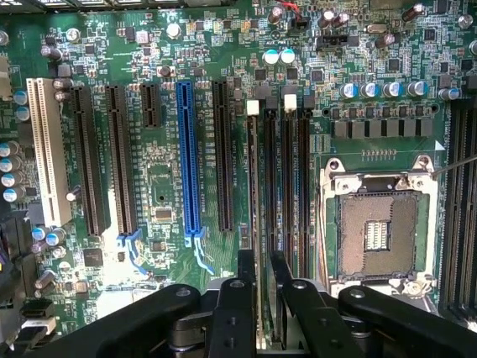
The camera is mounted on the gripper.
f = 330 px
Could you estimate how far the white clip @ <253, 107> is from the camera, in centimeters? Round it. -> 18 centimeters
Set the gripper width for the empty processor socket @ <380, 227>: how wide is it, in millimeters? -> 50 millimeters
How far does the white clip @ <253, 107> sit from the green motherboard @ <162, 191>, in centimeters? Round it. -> 8 centimeters
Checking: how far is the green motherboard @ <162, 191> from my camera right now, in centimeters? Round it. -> 21 centimeters
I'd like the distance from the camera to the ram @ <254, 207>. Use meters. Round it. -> 0.21 meters
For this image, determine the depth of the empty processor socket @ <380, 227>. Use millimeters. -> 210 millimeters
